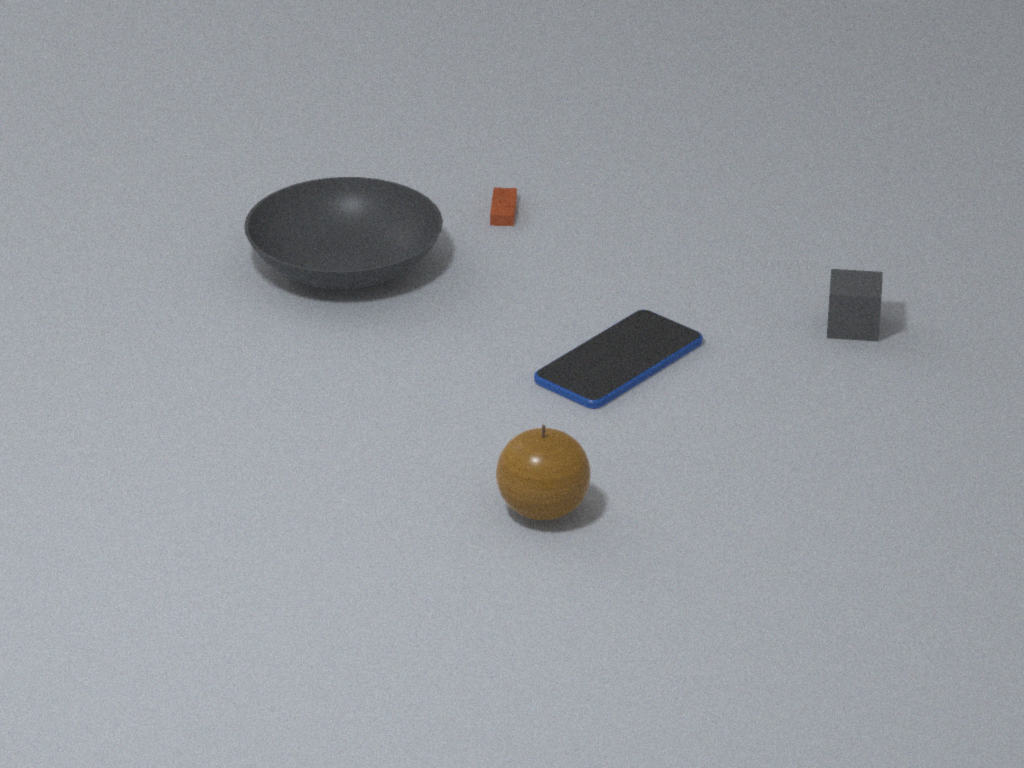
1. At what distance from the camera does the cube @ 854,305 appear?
2.52 m
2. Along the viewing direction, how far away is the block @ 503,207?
2.71 m
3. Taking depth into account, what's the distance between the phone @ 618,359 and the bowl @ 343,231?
0.32 m
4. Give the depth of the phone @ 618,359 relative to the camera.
2.50 m
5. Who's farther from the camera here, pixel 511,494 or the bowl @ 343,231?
the bowl @ 343,231
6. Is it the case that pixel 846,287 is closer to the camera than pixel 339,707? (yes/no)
no
